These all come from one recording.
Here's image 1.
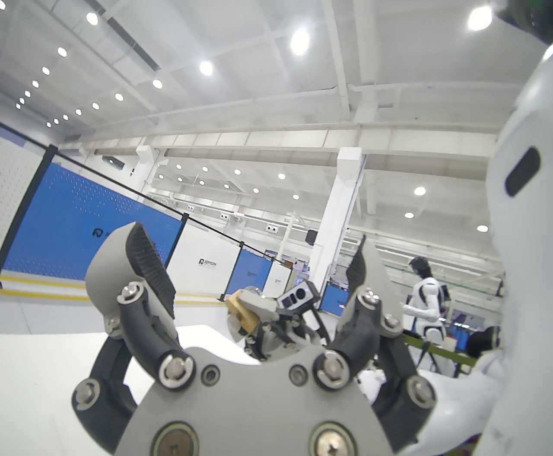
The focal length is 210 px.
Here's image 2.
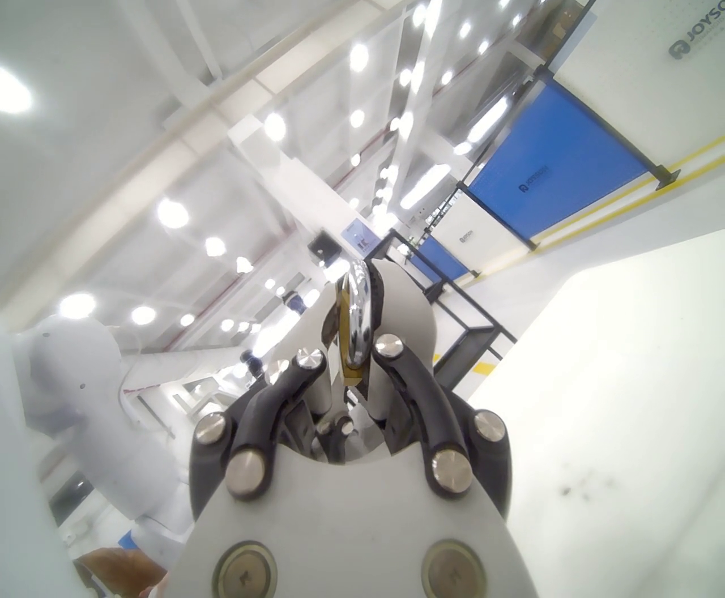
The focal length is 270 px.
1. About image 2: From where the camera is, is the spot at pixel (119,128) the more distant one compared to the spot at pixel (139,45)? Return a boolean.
True
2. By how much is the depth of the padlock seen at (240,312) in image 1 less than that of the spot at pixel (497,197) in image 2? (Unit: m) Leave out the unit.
2.6
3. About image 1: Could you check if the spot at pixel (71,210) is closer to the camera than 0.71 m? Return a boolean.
False
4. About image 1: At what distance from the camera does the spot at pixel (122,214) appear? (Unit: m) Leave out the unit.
2.1
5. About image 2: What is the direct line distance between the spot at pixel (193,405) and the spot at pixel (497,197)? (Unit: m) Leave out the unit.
5.7
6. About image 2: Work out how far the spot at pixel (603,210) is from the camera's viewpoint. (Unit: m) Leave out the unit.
2.1
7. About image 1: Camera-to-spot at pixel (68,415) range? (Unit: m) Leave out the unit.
0.3
